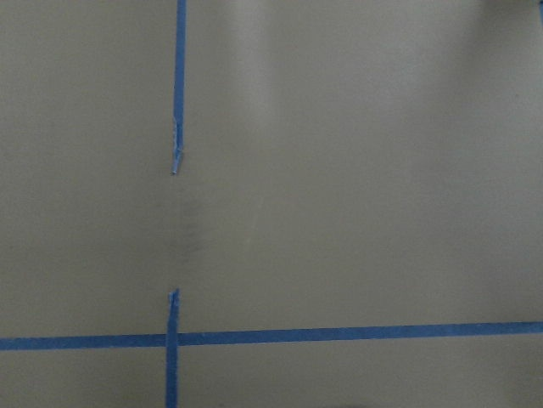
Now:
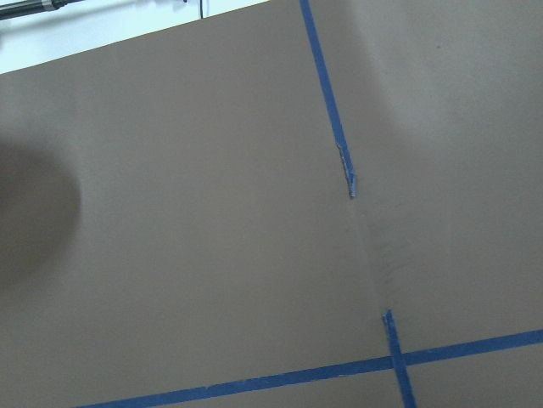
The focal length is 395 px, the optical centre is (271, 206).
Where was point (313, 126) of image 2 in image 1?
[155, 96]
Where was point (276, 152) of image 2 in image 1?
[111, 114]
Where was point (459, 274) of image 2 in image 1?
[252, 265]
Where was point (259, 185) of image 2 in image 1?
[84, 143]
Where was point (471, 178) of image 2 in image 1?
[288, 177]
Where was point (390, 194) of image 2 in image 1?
[210, 177]
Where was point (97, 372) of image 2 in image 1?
out of view
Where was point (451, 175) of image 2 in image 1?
[272, 171]
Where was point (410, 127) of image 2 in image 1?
[247, 118]
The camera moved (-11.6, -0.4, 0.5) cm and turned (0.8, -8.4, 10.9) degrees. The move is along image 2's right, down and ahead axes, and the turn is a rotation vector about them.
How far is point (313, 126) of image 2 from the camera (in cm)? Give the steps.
Same point in image 1: (155, 96)
Lens distortion: small
Without the rotation = (155, 96) rotated by (-0.8, 8.4, -10.9) degrees = (198, 123)
Shift in x = 198 - 313 = -115 px
Pixels from centre = 198 - 271 = -73 px
Depth = (focal length × move right - pixels from centre × move ahead) / shift = (395 × (-11.6) - (-73) × 0.5) / (-115) = (-4582 - (-36.5)) / (-115) = -4545.5 / (-115) = 39.5 cm
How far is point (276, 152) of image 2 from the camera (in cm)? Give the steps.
Same point in image 1: (111, 114)
Lens distortion: small
Without the rotation = (111, 114) rotated by (-0.8, 8.4, -10.9) degrees = (162, 149)
Shift in x = 162 - 276 = -114 px
Pixels from centre = 162 - 271 = -109 px
Depth = (focal length × move right - pixels from centre × move ahead) / shift = (395 × (-11.6) - (-109) × 0.5) / (-114) = (-4582 - (-54.5)) / (-114) = -4527.5 / (-114) = 39.7 cm
